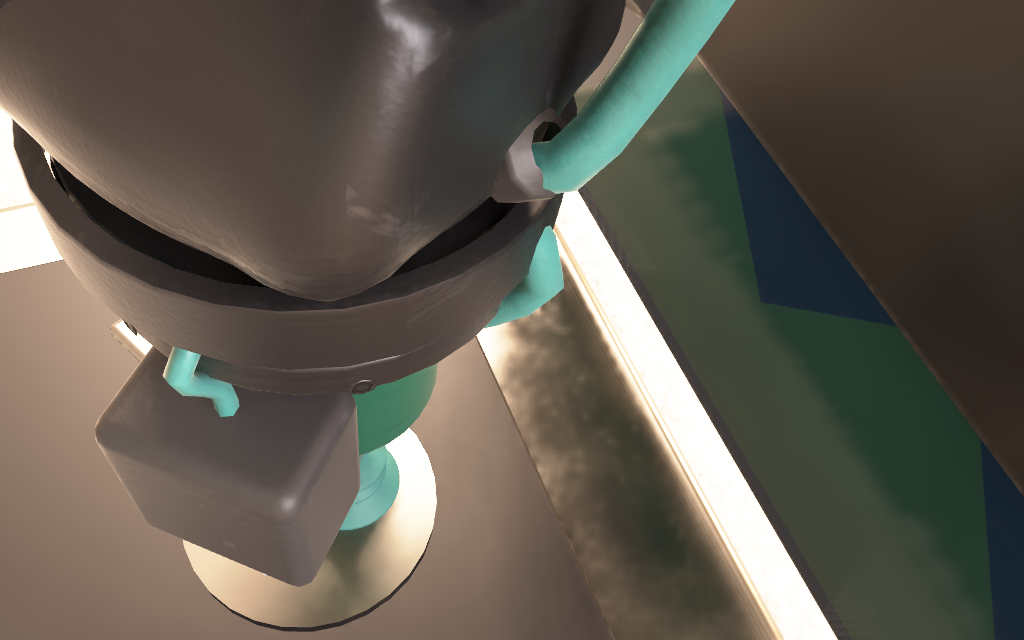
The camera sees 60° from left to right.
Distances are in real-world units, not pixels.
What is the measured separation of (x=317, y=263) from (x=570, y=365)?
28.3 centimetres

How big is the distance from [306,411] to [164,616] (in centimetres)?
19.6

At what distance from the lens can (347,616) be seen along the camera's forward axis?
198 millimetres

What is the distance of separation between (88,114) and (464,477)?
9.97 inches

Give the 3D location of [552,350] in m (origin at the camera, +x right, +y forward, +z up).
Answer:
(0.017, 0.363, -0.013)

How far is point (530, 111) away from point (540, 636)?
240 millimetres

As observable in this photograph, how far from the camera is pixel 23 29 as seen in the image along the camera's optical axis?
0.083 meters

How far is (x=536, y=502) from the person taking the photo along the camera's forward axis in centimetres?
32.2

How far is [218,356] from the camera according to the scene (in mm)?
102

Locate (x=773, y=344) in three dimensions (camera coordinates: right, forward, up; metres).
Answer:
(0.082, 0.276, -0.008)

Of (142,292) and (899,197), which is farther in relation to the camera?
(899,197)

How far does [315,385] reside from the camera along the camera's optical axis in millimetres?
113

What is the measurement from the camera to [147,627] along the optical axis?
0.925 feet

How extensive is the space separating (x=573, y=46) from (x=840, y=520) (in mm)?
216

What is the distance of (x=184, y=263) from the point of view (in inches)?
3.91

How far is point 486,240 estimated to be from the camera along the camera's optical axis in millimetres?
102

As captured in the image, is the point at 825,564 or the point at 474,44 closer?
the point at 474,44

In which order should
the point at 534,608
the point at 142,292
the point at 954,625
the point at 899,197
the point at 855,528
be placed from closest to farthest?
the point at 142,292 → the point at 899,197 → the point at 954,625 → the point at 855,528 → the point at 534,608

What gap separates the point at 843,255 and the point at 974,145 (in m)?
0.062

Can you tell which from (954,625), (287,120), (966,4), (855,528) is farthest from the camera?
(855,528)

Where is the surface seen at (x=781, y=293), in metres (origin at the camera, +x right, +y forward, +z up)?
(0.081, 0.265, 0.008)

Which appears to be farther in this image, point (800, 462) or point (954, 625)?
point (800, 462)

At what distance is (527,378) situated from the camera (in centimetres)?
35.4
